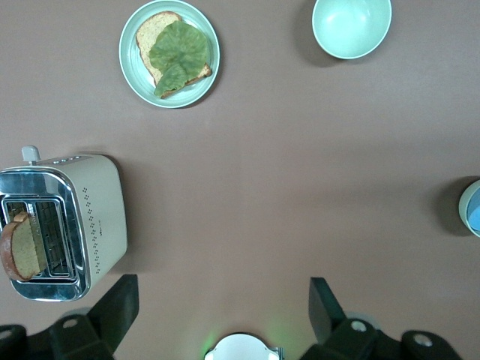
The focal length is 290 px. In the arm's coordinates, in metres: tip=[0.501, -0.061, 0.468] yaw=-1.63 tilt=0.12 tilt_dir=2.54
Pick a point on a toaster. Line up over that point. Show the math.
Toaster: pixel (69, 194)
Spot straight below the gripper: (251, 169)
Error right in the picture ≈ -0.298 m
Error up in the picture ≈ -0.012 m
Picture right, in the arm's axes = (cos(yaw), sin(yaw)) = (cos(-1.63), sin(-1.63)) = (-0.059, -0.998)
Picture up, in the arm's axes = (-sin(yaw), cos(yaw)) = (0.998, -0.059)
Move = error right · picture right + error up · picture up = -0.298 · (-0.059, -0.998) + (-0.012) · (0.998, -0.059) = (0.006, 0.298) m
New position = tip + move = (0.501, -0.061) + (0.006, 0.298) = (0.507, 0.237) m
Length of the move = √(0.006² + 0.298²) = 0.298 m
Lined up to begin with (within 0.02 m)? 0.298 ≥ 0.02, so no
